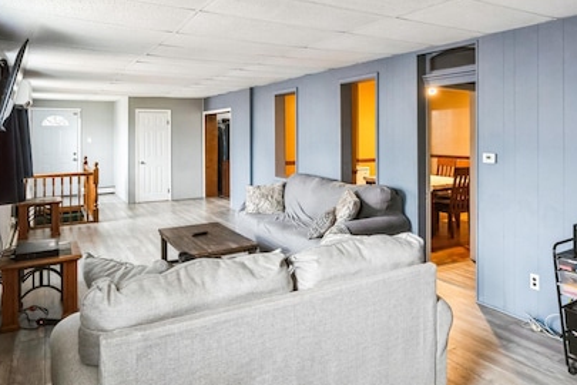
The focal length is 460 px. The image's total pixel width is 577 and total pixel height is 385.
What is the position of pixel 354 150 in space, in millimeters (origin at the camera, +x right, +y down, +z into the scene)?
(871, -554, 5881)

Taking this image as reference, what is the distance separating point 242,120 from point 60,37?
14.6 ft

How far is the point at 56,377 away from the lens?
1.86 m

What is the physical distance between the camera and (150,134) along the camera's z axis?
33.8ft

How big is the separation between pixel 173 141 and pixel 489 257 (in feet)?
26.6

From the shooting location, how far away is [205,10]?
125 inches

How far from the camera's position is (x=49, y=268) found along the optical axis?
4044 mm

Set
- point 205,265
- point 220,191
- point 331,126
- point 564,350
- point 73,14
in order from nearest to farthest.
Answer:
point 205,265, point 564,350, point 73,14, point 331,126, point 220,191

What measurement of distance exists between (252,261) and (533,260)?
2551 mm

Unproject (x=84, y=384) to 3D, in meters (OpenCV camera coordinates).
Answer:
(-0.67, 0.64, 1.64)

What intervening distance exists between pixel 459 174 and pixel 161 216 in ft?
17.8

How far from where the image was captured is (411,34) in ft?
12.1

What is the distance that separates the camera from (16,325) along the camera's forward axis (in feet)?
12.5

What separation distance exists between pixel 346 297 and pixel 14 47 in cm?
435

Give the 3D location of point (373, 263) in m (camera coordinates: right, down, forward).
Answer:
(0.40, 0.33, 2.09)

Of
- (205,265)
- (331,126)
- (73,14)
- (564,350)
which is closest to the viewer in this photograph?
(205,265)

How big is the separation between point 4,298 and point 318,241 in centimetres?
258

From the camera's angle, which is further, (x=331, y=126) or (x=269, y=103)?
(x=269, y=103)

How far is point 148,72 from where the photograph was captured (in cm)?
620

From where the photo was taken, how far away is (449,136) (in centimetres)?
786

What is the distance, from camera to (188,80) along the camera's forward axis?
7.14m

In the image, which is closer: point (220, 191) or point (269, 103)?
point (269, 103)

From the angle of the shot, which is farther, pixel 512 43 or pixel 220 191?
pixel 220 191
